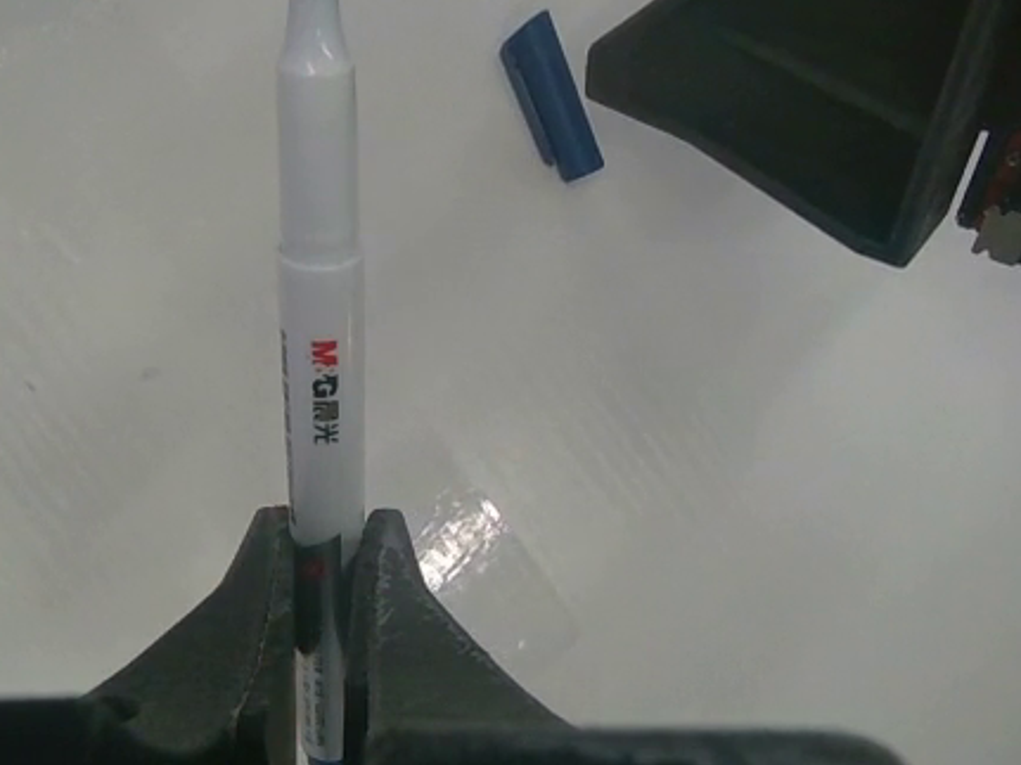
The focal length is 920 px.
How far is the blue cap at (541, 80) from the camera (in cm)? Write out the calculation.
Actual span: about 3.9 cm
Edge pixels: (522, 27), (577, 178)
Apparent span = sqrt((577 - 522)^2 + (178 - 27)^2) = 161 px
Distance = focal length * actual span / apparent span = 920 * 3.9 / 161 = 22.3 cm
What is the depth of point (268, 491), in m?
0.208
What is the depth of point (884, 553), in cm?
27.5
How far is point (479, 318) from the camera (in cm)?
22.8
